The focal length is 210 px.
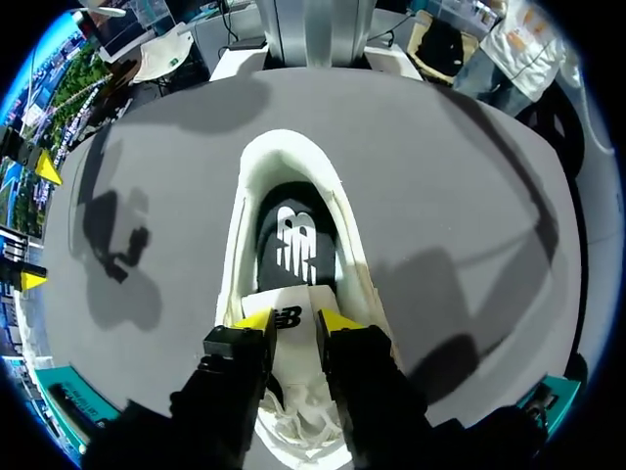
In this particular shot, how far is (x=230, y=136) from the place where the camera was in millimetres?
232

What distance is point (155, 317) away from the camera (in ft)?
0.606

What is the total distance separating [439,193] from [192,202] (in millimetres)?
291

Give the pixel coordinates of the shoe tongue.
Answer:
(291, 350)

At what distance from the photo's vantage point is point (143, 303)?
0.620ft

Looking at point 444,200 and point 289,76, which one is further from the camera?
point 289,76

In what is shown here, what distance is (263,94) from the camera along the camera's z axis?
0.248 meters

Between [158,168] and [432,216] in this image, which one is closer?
[432,216]

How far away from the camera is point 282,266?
15.4cm

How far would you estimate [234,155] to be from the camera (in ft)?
0.739

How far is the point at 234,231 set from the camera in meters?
0.115

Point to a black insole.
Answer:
(293, 240)

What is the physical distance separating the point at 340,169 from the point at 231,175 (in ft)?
0.402

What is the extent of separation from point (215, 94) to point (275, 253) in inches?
11.33

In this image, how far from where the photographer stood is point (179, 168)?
226 mm

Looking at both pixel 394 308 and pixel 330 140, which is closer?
pixel 394 308

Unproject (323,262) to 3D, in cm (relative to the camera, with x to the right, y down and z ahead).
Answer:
(1.3, 2.1, 15.3)

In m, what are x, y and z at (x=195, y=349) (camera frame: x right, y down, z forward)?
(-0.121, 0.125, 0.176)

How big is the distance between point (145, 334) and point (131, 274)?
0.263 feet
